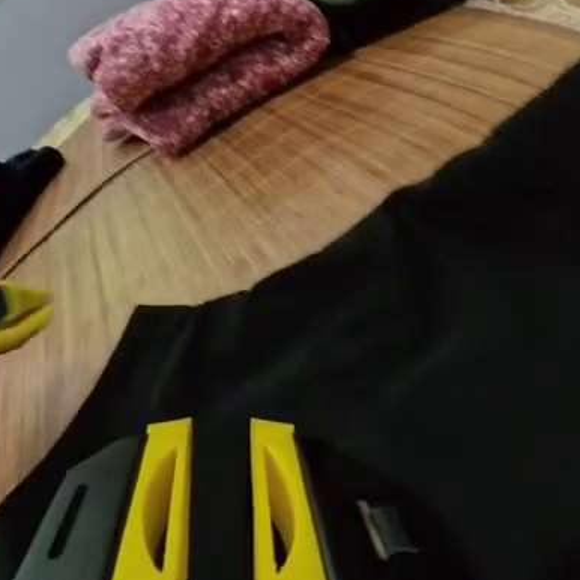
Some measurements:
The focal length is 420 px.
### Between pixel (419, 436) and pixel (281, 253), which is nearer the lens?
pixel (419, 436)

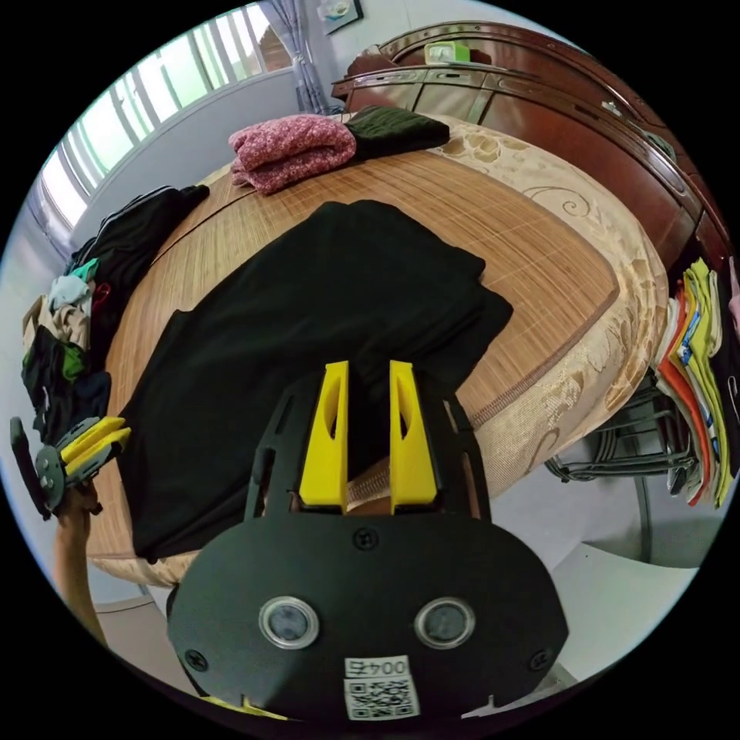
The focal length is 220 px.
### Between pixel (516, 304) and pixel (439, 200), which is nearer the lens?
pixel (516, 304)

